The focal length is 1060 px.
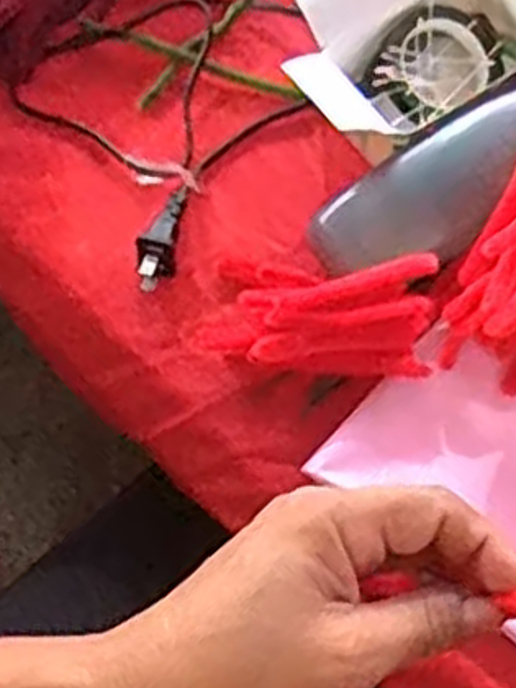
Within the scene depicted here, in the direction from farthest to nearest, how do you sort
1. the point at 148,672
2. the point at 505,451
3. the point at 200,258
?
the point at 200,258
the point at 505,451
the point at 148,672

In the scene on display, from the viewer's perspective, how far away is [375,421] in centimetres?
49.0

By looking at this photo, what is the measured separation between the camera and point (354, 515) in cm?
31.0

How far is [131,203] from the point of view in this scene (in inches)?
21.89

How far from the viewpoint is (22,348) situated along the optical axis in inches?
43.33

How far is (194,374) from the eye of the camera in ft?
1.694

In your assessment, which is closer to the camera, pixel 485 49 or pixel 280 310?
pixel 280 310

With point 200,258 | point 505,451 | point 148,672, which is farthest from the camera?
point 200,258

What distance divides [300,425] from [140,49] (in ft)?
0.744

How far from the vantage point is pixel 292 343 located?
1.609 feet

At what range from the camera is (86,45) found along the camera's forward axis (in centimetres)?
59.0

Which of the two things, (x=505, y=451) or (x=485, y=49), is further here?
(x=485, y=49)

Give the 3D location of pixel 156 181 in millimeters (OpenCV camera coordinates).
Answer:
(-52, -83, 560)

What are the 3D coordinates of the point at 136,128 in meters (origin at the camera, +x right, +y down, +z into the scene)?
(-0.064, -0.112, 0.574)

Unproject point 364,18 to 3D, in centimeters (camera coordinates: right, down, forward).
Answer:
(5.4, -16.4, 55.4)

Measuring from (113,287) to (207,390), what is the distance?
0.073m

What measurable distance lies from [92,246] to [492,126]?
208 millimetres

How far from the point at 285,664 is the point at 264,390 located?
0.767ft

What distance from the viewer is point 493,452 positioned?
1.595 feet

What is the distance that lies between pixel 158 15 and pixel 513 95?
0.644 feet

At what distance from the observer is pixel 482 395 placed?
0.500 m

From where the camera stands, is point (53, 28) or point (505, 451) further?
point (53, 28)
